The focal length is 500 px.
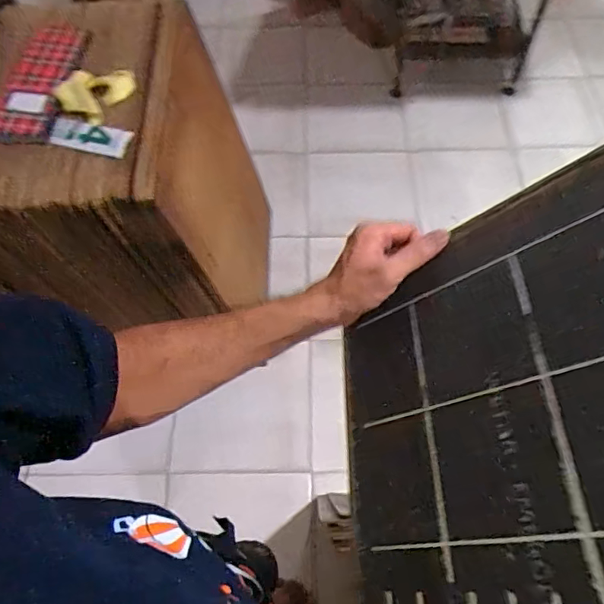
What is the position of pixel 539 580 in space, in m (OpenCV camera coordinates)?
(0.147, 0.173, 0.312)

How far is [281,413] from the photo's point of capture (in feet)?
4.61

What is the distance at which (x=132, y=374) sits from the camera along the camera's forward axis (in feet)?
1.42

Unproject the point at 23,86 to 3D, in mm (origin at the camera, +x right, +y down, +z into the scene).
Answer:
(-517, -401, 938)

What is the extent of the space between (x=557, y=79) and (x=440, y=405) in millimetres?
2046

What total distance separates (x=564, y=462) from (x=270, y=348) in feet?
0.83

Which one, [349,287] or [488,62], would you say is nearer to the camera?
[349,287]

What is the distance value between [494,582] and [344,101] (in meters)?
2.38

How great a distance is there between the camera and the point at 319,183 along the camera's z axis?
2.07m

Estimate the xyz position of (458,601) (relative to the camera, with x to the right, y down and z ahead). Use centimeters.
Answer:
(10.8, 20.7, 34.8)

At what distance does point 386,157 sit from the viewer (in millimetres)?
2020

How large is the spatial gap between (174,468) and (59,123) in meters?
0.92

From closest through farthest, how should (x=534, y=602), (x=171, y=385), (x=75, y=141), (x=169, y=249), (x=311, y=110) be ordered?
(x=534, y=602)
(x=171, y=385)
(x=75, y=141)
(x=169, y=249)
(x=311, y=110)

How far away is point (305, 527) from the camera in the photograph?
138.0 cm

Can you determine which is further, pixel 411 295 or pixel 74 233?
pixel 74 233

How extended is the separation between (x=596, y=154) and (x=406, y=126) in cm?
180.4

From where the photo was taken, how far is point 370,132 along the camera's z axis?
6.593ft

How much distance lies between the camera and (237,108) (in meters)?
1.94

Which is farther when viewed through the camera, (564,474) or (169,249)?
(169,249)

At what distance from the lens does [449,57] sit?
2.13m

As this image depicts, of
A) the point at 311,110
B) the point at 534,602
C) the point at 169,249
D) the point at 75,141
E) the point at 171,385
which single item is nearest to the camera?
the point at 534,602

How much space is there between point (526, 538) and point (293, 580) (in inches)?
43.45

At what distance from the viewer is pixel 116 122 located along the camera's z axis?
93.3cm
